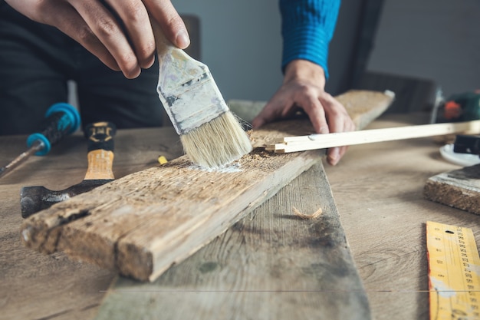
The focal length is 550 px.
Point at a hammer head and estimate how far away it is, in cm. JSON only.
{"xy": [52, 196], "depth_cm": 47.1}
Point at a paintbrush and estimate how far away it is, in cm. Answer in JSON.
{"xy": [198, 107], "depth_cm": 49.1}
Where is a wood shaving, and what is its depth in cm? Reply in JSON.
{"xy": [307, 216], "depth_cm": 47.6}
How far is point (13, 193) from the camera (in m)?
0.549
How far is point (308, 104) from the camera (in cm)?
64.9
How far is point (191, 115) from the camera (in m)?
0.493
